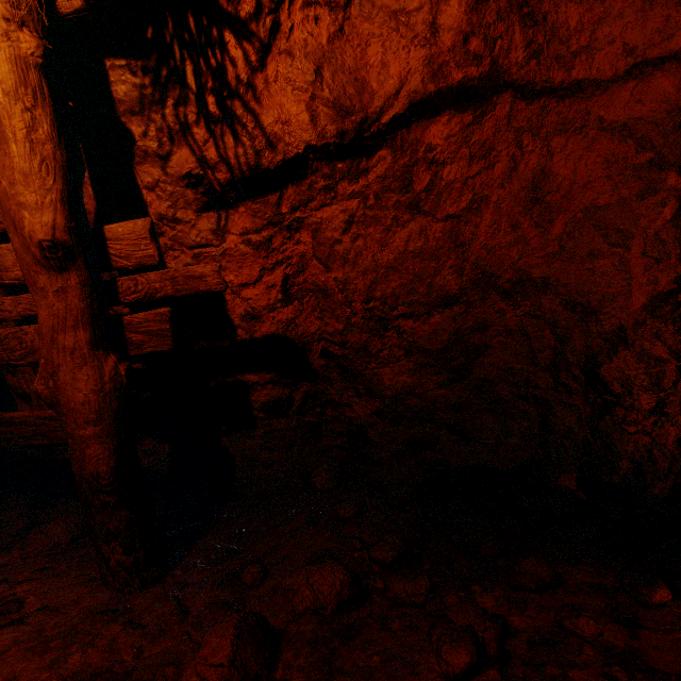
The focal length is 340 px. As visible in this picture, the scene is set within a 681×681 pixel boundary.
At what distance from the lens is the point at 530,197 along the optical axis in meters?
2.04

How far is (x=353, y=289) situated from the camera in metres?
2.24

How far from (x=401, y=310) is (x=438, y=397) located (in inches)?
27.2

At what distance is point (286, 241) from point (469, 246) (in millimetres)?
1152

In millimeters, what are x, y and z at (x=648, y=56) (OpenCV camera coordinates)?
(1605, -1478, 1774)

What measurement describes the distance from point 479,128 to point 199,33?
1.62 m

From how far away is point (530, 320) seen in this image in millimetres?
2324

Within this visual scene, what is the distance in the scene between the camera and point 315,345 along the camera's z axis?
2.56 meters

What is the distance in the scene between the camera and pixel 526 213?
207 centimetres

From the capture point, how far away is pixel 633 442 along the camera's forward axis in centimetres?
220

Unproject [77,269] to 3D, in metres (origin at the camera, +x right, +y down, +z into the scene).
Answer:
(-1.34, -0.36, 1.73)

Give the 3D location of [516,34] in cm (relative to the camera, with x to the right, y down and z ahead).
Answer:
(94, -163, 181)

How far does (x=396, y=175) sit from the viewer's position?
202 centimetres

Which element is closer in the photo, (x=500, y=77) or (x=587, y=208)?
(x=500, y=77)

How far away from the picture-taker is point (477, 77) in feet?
5.92

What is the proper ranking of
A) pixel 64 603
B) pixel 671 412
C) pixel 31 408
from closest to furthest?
pixel 64 603 → pixel 671 412 → pixel 31 408

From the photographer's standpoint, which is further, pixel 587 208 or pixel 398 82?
pixel 587 208

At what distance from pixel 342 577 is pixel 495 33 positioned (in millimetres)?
2892

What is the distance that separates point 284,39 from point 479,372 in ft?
7.61

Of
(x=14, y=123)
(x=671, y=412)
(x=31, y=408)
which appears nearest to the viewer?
(x=14, y=123)

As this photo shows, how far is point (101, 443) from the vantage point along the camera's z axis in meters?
1.80

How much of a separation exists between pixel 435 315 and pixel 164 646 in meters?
2.25
